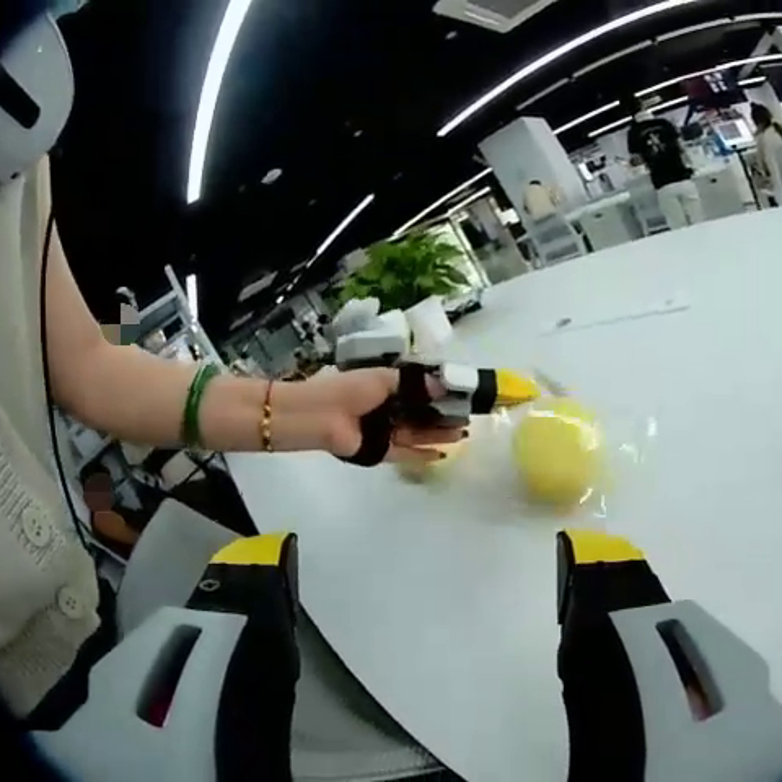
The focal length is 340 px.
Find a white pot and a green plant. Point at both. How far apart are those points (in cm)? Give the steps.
White pot: at (429, 321), depth ~ 93.9 cm
Green plant: at (408, 269), depth ~ 88.0 cm
Gap in the image plane ~ 14.4 cm
Depth gap = 93.9 - 88.0 = 5.9 cm
Straight-line distance = sqrt(gap in the image plane**2 + depth gap**2) = sqrt(14.4**2 + 5.9**2) = 15.6 cm
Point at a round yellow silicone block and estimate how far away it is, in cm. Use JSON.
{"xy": [559, 439], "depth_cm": 25.5}
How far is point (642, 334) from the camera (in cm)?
40.6
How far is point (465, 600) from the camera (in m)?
0.221
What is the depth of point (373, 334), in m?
0.299
